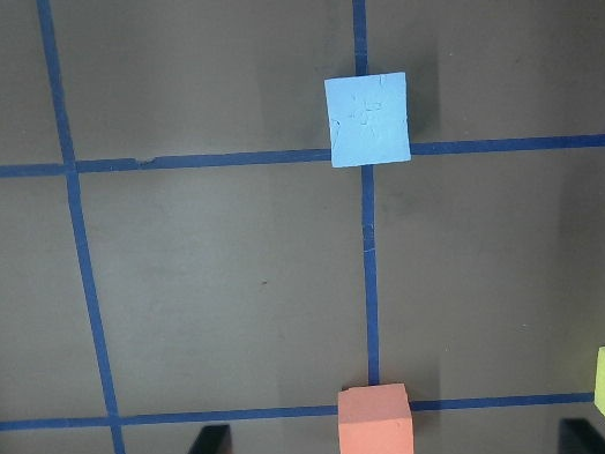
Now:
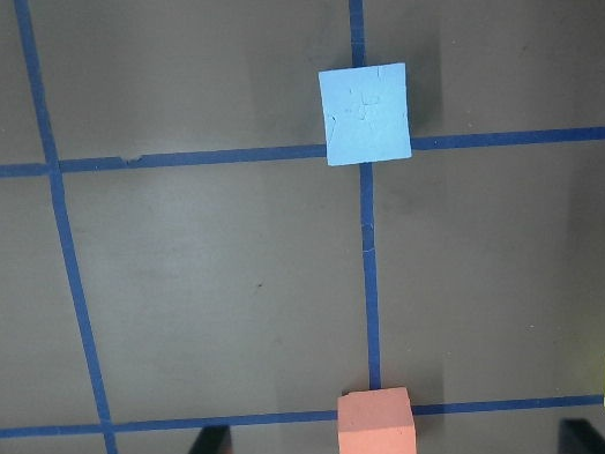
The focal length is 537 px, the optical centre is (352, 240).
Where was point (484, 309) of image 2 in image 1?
[479, 307]
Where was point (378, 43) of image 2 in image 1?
[379, 54]
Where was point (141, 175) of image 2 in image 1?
[154, 175]
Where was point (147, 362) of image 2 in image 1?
[154, 356]
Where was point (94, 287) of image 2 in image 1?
[105, 282]
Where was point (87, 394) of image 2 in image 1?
[95, 387]
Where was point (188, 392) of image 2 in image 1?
[194, 386]
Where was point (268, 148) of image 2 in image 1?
[275, 151]
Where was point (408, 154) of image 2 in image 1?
[407, 158]
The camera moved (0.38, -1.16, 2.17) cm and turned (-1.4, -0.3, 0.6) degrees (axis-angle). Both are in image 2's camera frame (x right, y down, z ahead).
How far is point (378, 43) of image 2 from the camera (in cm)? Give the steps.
Same point in image 1: (379, 54)
Lens distortion: small
Without the rotation = (379, 54) rotated by (1.4, 0.3, -0.6) degrees = (380, 39)
Shift in y = 39 - 43 = -4 px, too small to triangulate
Depth by eye: about 40.0 cm
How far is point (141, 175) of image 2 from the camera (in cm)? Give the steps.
Same point in image 1: (154, 175)
Lens distortion: small
Without the rotation = (154, 175) rotated by (1.4, 0.3, -0.6) degrees = (156, 164)
Shift in x = 156 - 141 = 15 px
Pixels from centre = 156 - 352 = -196 px
Depth = (focal length * move right - pixels from centre * move ahead) / shift = (537 * 0.38 - (-196) * 2.17) / 15 = (204.06 - (-425.32)) / 15 = 629.38 / 15 = 42.0 cm
